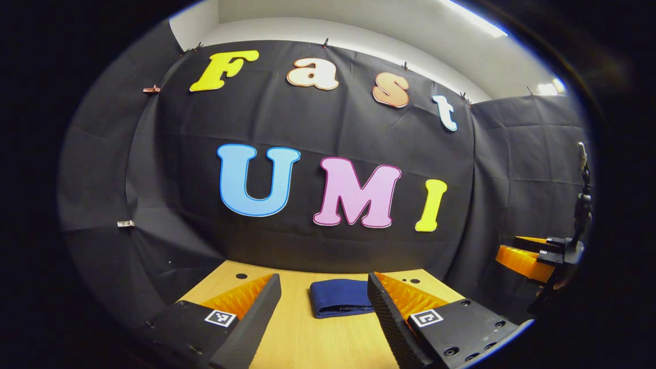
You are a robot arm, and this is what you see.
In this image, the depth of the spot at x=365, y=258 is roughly seventy-eight centimetres.
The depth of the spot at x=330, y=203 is seventy-two centimetres.
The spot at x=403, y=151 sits seventy-eight centimetres from the camera.
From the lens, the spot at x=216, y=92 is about sixty-two centimetres away.
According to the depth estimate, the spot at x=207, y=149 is sixty-three centimetres from the camera.
